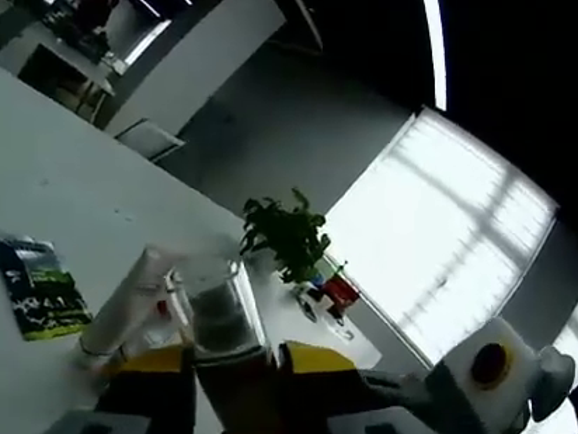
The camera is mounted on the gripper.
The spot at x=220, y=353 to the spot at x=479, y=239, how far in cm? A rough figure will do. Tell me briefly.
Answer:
Roughly 270cm.
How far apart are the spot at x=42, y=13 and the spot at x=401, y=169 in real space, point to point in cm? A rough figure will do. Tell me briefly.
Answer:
~445cm
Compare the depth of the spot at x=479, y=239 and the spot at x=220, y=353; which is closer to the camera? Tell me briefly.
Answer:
The closer one is the spot at x=220, y=353.
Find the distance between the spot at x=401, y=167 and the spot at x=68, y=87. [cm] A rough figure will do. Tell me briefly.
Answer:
Close to 366cm.
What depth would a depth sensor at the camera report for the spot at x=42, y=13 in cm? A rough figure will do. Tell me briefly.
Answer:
194cm or so.
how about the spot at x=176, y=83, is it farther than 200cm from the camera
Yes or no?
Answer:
Yes
